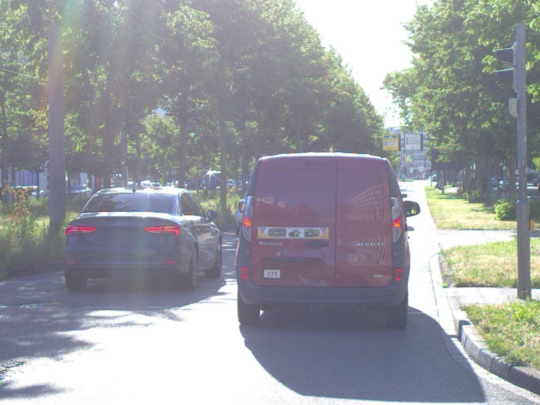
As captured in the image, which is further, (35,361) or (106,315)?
(106,315)

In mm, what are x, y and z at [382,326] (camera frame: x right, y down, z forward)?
(1169, 1291, 15006)

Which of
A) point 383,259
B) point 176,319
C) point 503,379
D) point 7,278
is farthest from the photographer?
point 7,278

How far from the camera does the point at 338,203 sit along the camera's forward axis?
1371 cm

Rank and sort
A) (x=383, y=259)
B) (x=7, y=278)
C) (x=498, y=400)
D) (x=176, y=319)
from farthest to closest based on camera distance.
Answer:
(x=7, y=278) → (x=176, y=319) → (x=383, y=259) → (x=498, y=400)

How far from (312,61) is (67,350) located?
52.1 meters

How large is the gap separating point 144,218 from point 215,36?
16.6 m

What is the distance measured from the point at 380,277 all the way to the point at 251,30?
29.2 meters

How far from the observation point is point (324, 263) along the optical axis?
13.7m

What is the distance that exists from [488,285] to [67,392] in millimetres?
10922

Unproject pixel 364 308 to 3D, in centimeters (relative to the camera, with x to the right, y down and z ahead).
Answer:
(90, 100, 1366)

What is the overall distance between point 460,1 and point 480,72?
43.0 ft

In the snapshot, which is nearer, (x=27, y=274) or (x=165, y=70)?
(x=27, y=274)

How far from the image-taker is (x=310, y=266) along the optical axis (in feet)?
45.1

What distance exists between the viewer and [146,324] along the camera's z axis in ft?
48.2

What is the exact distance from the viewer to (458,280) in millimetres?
20763

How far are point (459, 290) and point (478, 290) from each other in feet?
0.89

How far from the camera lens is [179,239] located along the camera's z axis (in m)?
18.2

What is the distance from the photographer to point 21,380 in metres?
10.9

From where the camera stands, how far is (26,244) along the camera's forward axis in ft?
77.7

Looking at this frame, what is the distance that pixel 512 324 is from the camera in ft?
45.4

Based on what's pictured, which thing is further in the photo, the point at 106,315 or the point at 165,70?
the point at 165,70

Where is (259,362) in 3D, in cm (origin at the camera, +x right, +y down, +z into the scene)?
(-9, 132, 1202)
